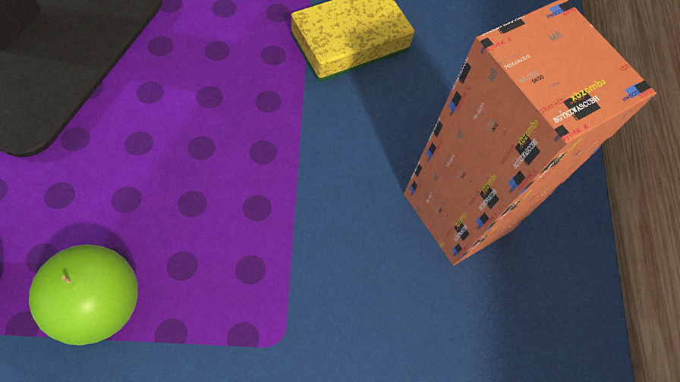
what is distance of the box @ (x=520, y=125) to the camera
In cm, please. Roughly is fine. Use a full sentence. The depth of the box @ (x=520, y=125) is 30 centimetres.
What's the distance from my viewpoint to the sponge @ (x=350, y=35) (cm)? Roughly is fine. Use a full sentence. Seen from the camera, the sponge @ (x=350, y=35) lies at a depth of 51 centimetres.
Along the viewing direction, how far away is the point at (x=590, y=68) (cm)? Roughly is fine. Use a full sentence. The point at (x=590, y=68) is at a depth of 29 centimetres.
Please estimate how far the box @ (x=520, y=125) lies from the point at (x=220, y=159). In cm, please. Roughly is fine. Use a full sentence. The direct distance between the box @ (x=520, y=125) and the point at (x=220, y=159) works out to 27 centimetres.
Tell me the distance from the viewpoint to the point at (x=47, y=105). In cm, please. Roughly is fine. Use a full sentence. The range from the camera to the point at (x=47, y=105) is 48 centimetres.
Tell me the distance between the camera and the point at (x=93, y=311). In cm, please. Roughly is fine. Use a full sentence. From the viewpoint of this photo, the point at (x=93, y=311) is 36 centimetres away.
need distance the point at (x=633, y=81) to the sponge @ (x=350, y=35)
In cm, please. Roughly is fine. Use a full sentence. Between the point at (x=633, y=81) and the sponge @ (x=350, y=35), the distance is 28 centimetres.
